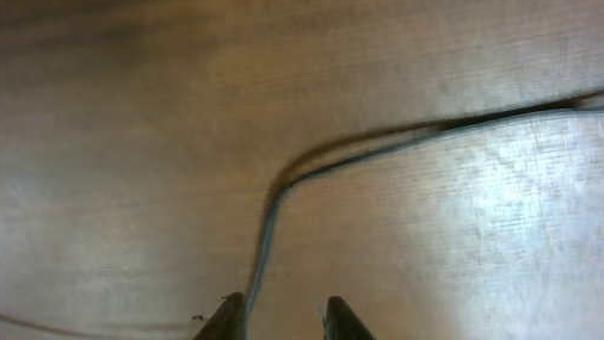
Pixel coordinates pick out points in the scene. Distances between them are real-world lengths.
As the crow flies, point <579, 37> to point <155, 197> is 0.16 meters.
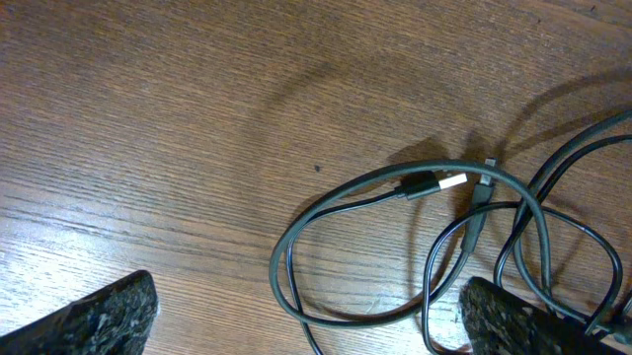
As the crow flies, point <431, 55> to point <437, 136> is 0.04 meters.
